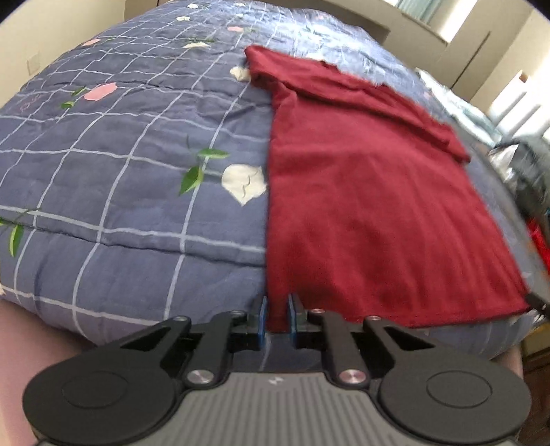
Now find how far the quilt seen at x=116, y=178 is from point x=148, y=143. about 5.2 cm
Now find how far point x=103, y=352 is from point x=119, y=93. about 31.7 cm
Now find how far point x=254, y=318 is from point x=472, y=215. about 37.0 cm
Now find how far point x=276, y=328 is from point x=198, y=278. about 6.0 cm
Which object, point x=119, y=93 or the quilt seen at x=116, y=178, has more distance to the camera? point x=119, y=93
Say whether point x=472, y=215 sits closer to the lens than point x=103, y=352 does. no
